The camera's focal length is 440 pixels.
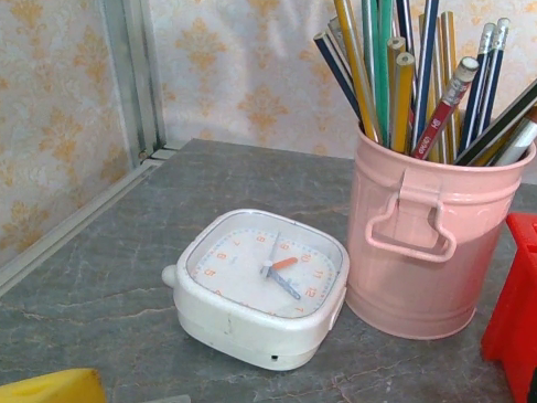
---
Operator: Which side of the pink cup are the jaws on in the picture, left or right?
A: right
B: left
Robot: B
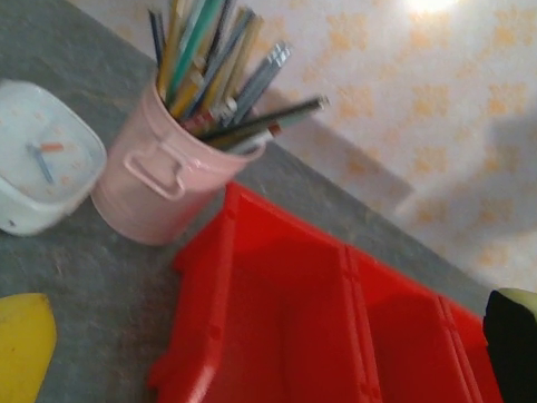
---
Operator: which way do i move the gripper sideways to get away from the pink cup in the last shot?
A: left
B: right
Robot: B
